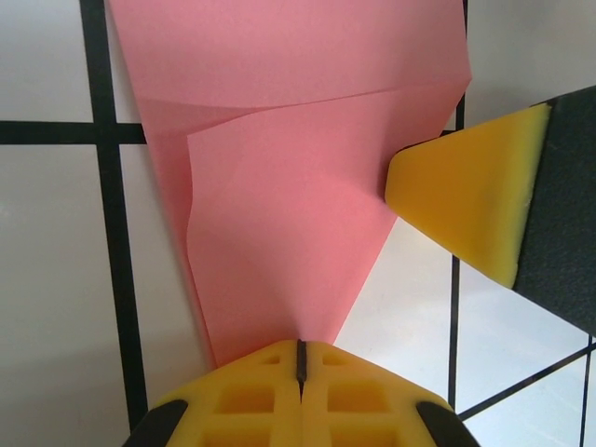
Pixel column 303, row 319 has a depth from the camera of 0.09 m.
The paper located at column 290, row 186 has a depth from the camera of 0.09 m.
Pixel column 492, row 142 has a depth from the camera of 0.07 m.
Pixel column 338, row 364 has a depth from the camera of 0.08 m.
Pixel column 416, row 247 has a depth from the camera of 0.11 m.
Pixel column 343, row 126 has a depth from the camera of 0.09 m.
